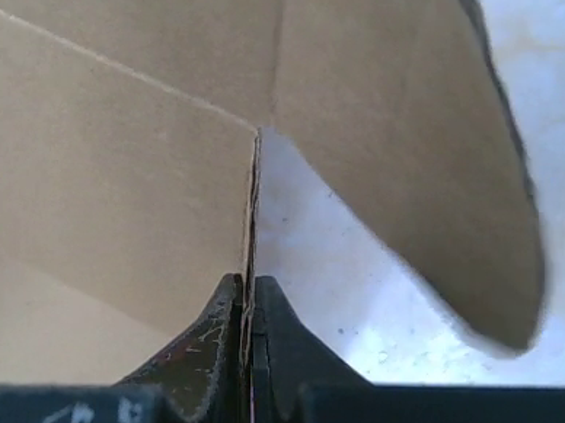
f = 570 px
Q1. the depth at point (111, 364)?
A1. Estimated at 0.325 metres.

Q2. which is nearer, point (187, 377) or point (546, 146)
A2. The closer one is point (187, 377).

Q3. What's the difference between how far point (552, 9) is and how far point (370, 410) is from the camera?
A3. About 0.275 metres.

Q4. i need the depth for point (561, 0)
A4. Roughly 0.308 metres.

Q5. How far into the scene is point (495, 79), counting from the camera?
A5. Point (495, 79) sits about 0.313 metres away.

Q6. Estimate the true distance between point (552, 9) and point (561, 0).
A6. ~0.006 metres

